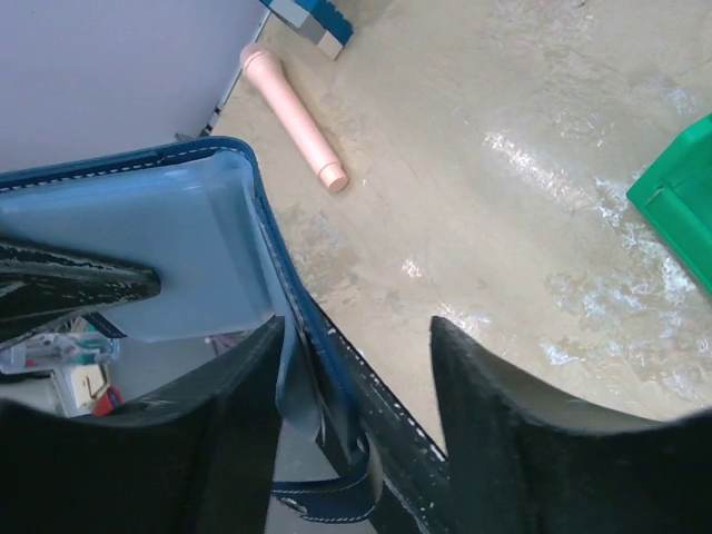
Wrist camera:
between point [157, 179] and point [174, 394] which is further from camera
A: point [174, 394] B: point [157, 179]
B
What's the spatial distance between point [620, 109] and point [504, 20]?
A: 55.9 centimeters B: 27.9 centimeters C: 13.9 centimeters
C
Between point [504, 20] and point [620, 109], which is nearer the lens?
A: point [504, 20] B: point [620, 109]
B
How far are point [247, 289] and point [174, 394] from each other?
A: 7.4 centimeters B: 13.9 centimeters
A
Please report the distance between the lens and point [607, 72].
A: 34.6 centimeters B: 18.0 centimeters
A
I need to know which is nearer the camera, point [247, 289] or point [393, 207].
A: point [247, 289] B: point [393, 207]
A
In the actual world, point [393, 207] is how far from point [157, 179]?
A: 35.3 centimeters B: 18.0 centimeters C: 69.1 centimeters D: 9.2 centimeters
A
